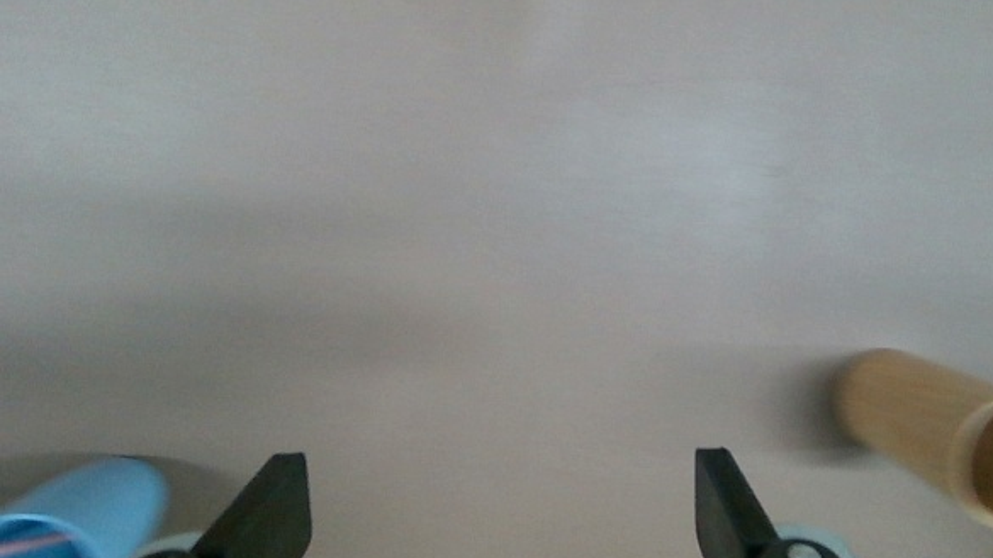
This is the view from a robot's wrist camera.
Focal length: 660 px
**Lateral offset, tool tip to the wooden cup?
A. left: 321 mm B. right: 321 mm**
B

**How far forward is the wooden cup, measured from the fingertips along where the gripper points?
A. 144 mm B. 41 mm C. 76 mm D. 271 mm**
D

